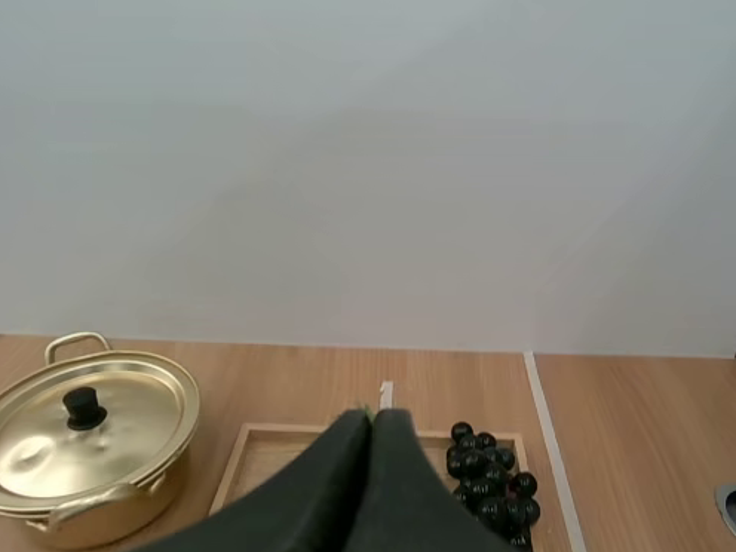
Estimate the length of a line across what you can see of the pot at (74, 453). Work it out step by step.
Real span: about 16.7 cm
Edge pixels: (6, 392), (176, 494)
Span in the image = sqrt((176 - 6)^2 + (494 - 392)^2) = 198 px
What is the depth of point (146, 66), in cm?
50.2
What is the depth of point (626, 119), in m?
0.544
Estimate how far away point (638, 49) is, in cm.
51.1
